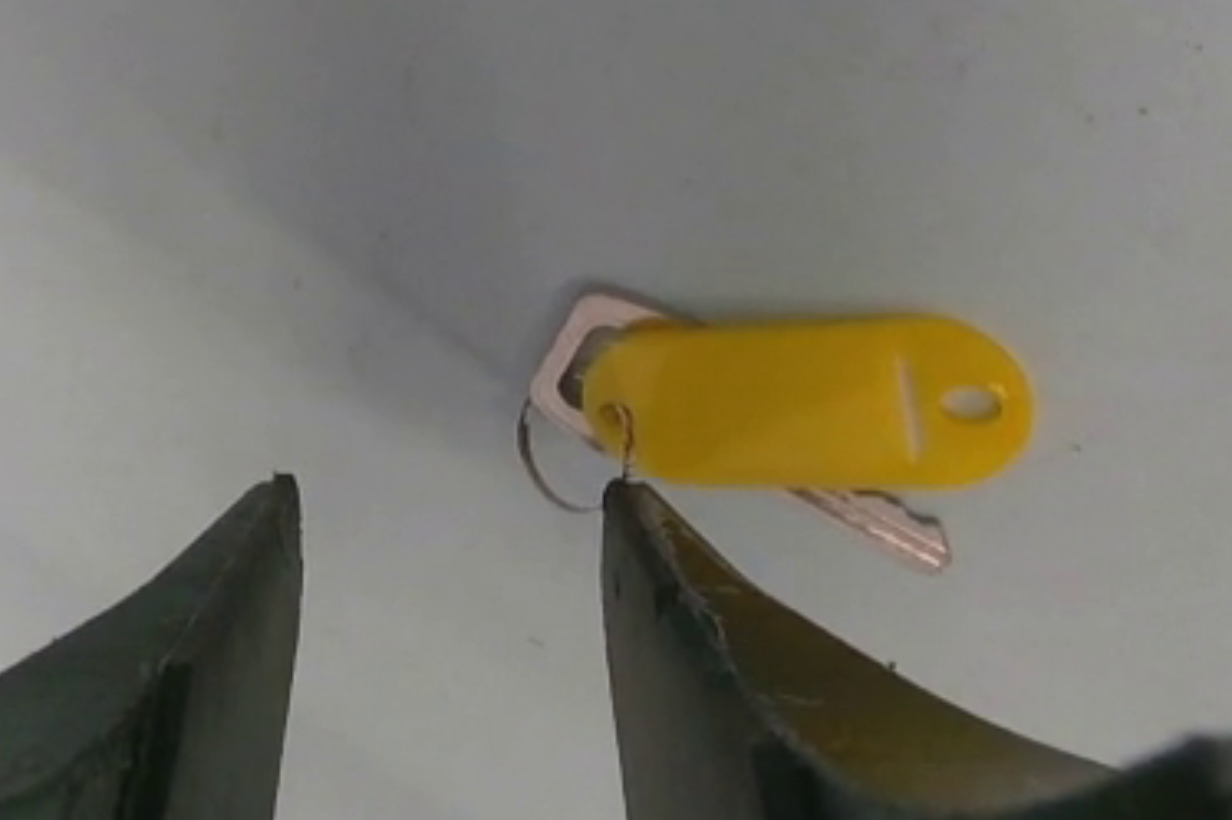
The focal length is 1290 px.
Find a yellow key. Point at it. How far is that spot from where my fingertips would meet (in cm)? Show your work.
Where the fingertips would meet: pixel (446, 509), depth ≈ 14.9 cm
Yellow key: pixel (841, 403), depth ≈ 13.0 cm
Ahead = object depth - fingertip depth = 13.0 - 14.9 = -1.9 cm
Right of the fingertips ≈ 4.0 cm
Down from the fingertips ≈ -1.3 cm
Distance = √(ahead² + right² + down²) = √((-1.9)² + 4.0² + (-1.3)²) = 4.6 cm
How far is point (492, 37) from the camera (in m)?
0.128
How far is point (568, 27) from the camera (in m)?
0.124
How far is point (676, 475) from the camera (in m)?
0.144
